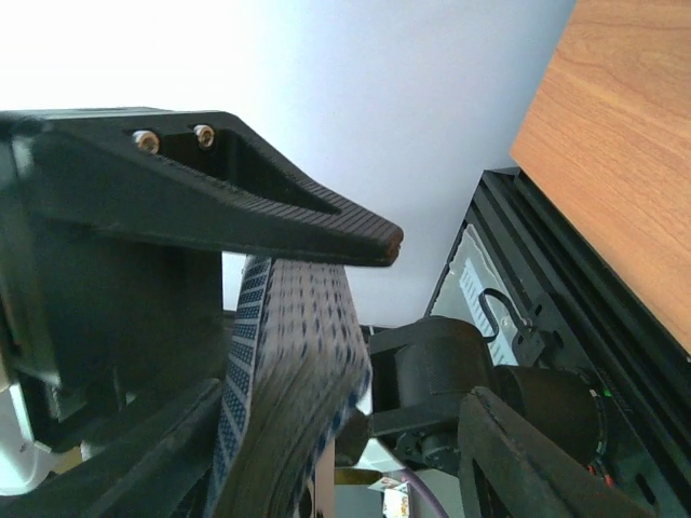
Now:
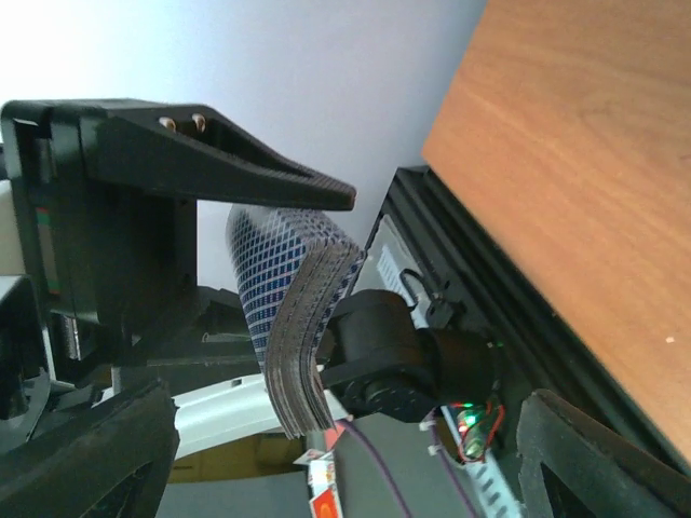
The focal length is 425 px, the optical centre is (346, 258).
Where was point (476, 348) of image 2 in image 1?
[572, 394]
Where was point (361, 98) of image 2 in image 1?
[440, 95]
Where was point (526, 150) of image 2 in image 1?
[646, 141]
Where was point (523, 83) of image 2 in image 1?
[643, 55]
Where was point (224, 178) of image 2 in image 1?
moved
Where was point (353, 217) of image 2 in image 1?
[434, 227]
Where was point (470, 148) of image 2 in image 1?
[570, 143]
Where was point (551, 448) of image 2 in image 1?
on the gripper
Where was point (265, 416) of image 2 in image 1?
hidden
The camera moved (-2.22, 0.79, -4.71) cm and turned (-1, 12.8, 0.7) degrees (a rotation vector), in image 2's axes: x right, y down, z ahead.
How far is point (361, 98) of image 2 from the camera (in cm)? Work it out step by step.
Same point in image 1: (440, 95)
Lens distortion: small
With the camera's turn undone = (440, 95) rotated by (1, -12.8, -0.7) degrees = (342, 90)
Disparity in x = 342 - 361 = -19 px
Pixels from centre = 342 - 346 = -4 px
Depth = (focal length × move right - pixels from centre × move ahead) / disparity = (425 × (-2.22) - (-4) × (-4.71)) / (-19) = (-943.5 - 18.84) / (-19) = -962.34 / (-19) = 50.6 cm
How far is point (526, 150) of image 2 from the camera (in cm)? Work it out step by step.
Same point in image 1: (646, 141)
Lens distortion: small
With the camera's turn undone = (646, 141) rotated by (1, -12.8, -0.7) degrees = (521, 144)
Disparity in y = 144 - 150 = -6 px, too small to triangulate
Estimated depth ≈ 34.8 cm
